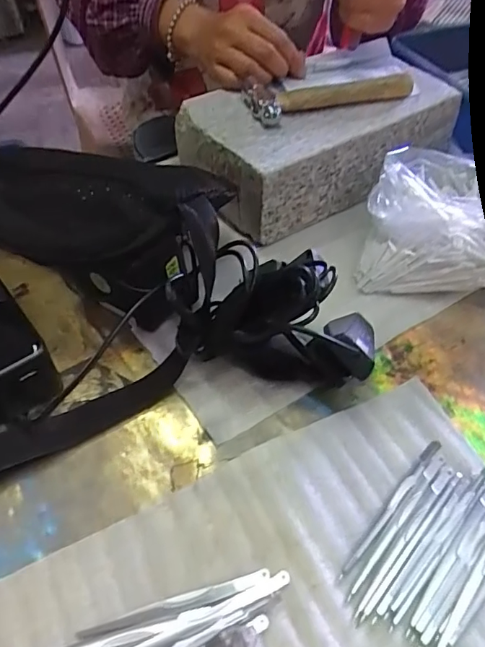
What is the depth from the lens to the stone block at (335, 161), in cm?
49.7
